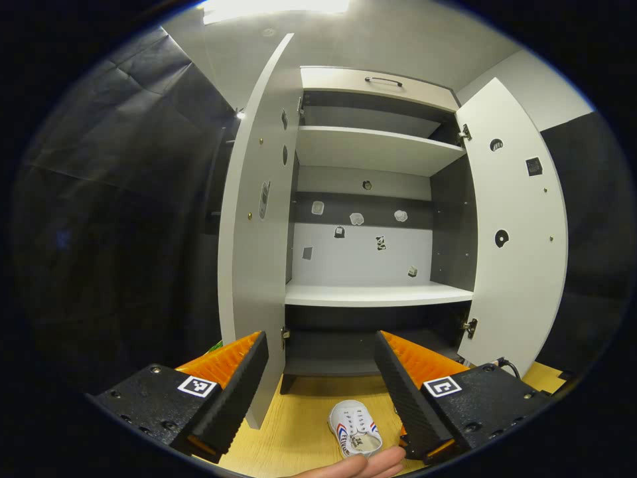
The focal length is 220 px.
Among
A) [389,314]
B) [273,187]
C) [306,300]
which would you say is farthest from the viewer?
[389,314]

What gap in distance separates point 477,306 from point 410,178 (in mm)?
554

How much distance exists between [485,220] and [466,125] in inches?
12.62

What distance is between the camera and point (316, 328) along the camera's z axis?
647 millimetres

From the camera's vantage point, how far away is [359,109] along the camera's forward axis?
556 millimetres

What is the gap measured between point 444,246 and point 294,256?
1.632 feet

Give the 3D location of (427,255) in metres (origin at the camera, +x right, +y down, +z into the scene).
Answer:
(0.401, 0.068, 0.704)

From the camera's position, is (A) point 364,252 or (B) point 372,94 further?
(A) point 364,252

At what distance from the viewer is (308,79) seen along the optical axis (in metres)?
0.460

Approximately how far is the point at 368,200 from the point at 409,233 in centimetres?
19.9

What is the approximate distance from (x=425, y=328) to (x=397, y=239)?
37.3 cm

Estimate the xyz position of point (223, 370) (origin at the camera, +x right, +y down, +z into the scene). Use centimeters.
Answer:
(-5.0, 7.9, 8.3)

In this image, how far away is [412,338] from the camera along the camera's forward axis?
1.756 feet

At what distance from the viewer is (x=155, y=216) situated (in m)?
0.556

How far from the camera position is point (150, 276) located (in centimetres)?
54.2

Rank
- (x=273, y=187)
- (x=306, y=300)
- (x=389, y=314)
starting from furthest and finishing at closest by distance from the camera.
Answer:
1. (x=389, y=314)
2. (x=306, y=300)
3. (x=273, y=187)

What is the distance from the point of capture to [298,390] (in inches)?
16.84

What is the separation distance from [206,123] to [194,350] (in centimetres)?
117.8

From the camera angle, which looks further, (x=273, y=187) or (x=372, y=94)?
(x=372, y=94)

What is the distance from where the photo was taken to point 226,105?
0.817m

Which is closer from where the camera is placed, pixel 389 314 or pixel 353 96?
pixel 353 96

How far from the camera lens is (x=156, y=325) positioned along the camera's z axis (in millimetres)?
534

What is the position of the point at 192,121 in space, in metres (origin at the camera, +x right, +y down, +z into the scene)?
(-0.514, -0.539, 0.617)
